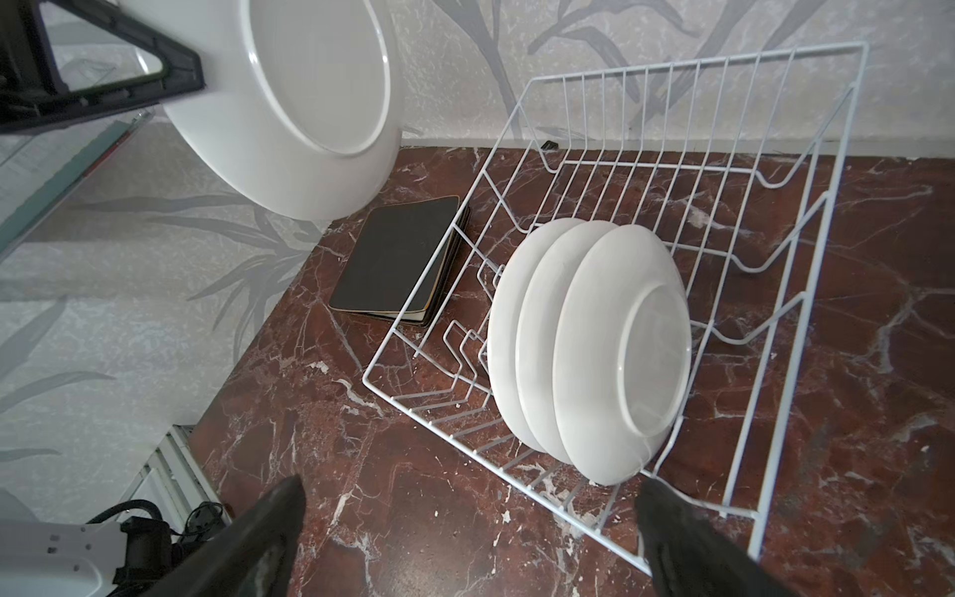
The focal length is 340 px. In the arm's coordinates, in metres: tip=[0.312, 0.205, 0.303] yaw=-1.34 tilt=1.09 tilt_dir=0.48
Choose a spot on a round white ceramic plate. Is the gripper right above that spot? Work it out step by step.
Round white ceramic plate: at (621, 347)
Where the gripper would land: (592, 516)
Gap right in the image ≈ 0.057 m
Gap up in the image ≈ 0.093 m
Image right, in the arm's axes = (cos(yaw), sin(yaw)) = (cos(-1.34), sin(-1.34)) = (0.229, -0.973)
Image up, in the arm's axes = (-sin(yaw), cos(yaw)) = (0.973, 0.229)
Move = gap right · image right + gap up · image up = 0.057 · (0.229, -0.973) + 0.093 · (0.973, 0.229) = (0.104, -0.034) m
Target = tip + move = (0.312, 0.205) + (0.104, -0.034) = (0.416, 0.171) m
Distance to move = √(0.104² + (-0.034)²) = 0.109 m
Lined up (within 0.02 m)? 0.109 ≥ 0.02, so no
